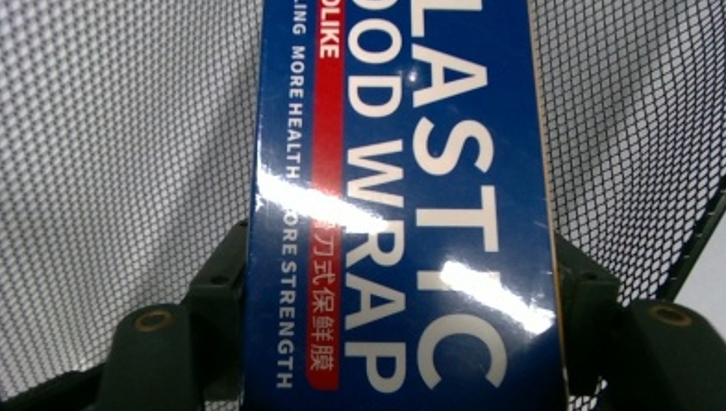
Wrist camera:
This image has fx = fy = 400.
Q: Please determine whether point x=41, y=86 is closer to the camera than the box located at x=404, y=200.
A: No
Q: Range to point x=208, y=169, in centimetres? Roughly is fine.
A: Around 18 centimetres.
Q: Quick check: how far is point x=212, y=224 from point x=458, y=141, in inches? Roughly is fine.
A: About 6 inches, straight-line.
